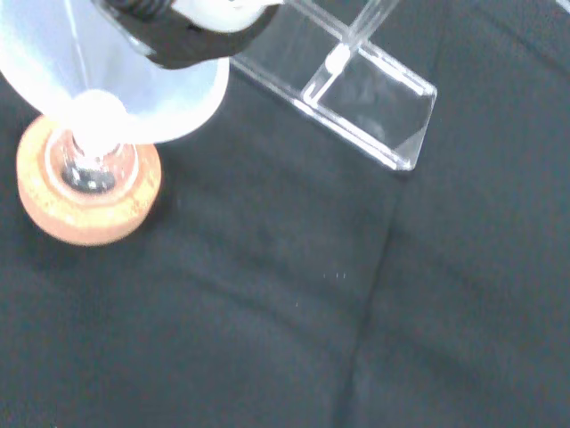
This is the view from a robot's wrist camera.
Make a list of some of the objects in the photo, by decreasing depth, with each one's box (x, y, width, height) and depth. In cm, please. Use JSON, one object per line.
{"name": "clear acrylic stand", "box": [232, 0, 204, 171], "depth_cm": 46.4}
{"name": "round cork ring", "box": [16, 116, 145, 130], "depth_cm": 30.5}

